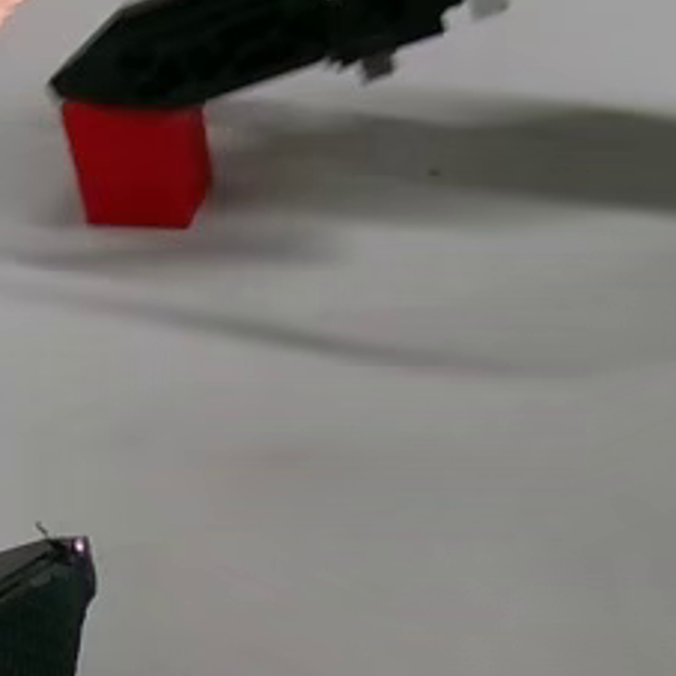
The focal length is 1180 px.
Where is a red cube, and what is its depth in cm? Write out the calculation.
Pixel: (135, 162)
Edge pixels: (75, 165), (209, 165)
Size in the image = 209 - 75 = 134 px
True size ≈ 3.7 cm
Distance from the camera = focal length · true size / size in the image = 1180 · 3.7 / 134 = 32.6 cm
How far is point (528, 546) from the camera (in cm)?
24.0
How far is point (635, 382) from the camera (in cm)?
27.6
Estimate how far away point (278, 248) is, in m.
0.323
